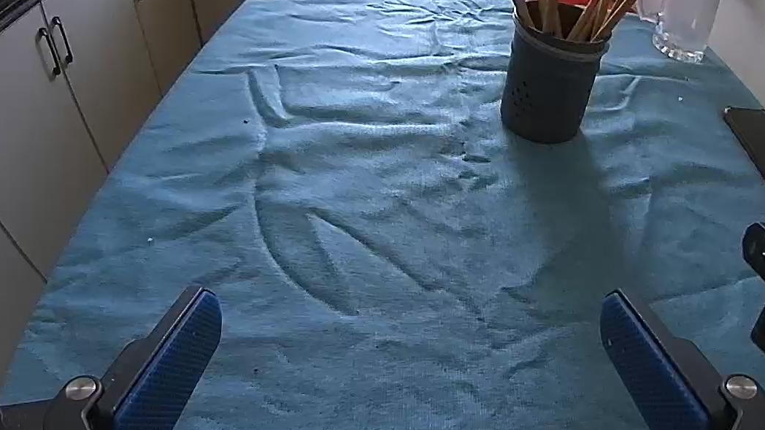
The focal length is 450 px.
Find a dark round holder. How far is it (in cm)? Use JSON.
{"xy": [551, 74], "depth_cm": 33.4}
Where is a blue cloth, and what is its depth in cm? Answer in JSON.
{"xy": [409, 429], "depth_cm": 20.0}
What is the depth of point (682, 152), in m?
0.37
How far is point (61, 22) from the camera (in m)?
0.82
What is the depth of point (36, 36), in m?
0.73
